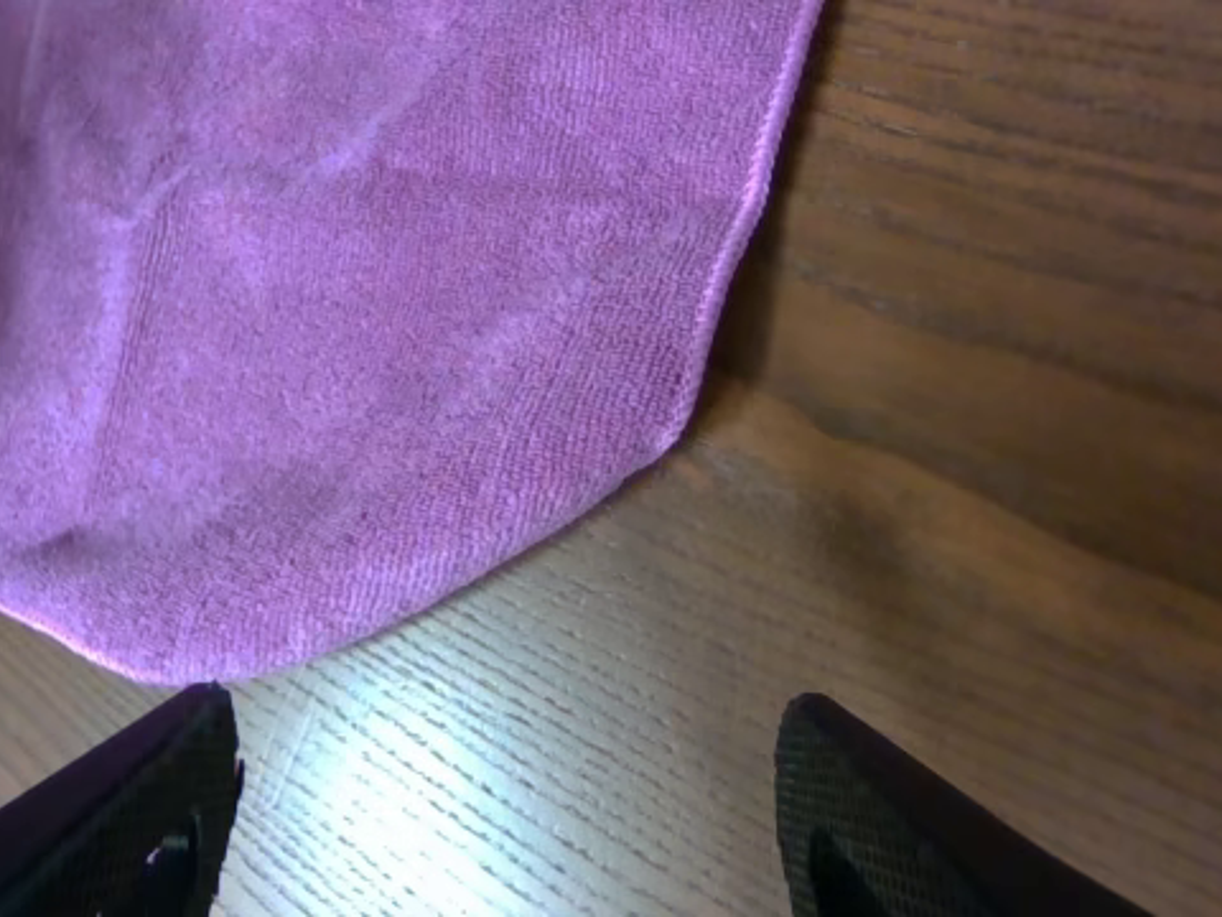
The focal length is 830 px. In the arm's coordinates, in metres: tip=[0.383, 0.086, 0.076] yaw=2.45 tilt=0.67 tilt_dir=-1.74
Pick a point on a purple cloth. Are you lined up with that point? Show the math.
Purple cloth: at (301, 253)
Going straight down, the gripper lands at: (652, 674)
Offset right in the image ≈ -0.090 m
Offset up in the image ≈ 0.104 m
Image right, in the arm's axes = (cos(yaw), sin(yaw)) = (cos(2.45), sin(2.45)) = (-0.770, 0.638)
Image up, in the arm's axes = (-sin(yaw), cos(yaw)) = (-0.638, -0.770)
Move = offset right * image right + offset up * image up = -0.090 * (-0.770, 0.638) + 0.104 * (-0.638, -0.770) = (0.003, -0.138) m
New position = tip + move = (0.383, 0.086) + (0.003, -0.138) = (0.386, -0.052) m
Distance to move = sqrt(0.003^2 + (-0.138)^2) = 0.138 m
Lined up (within 0.02 m)? 0.138 >= 0.02, so no
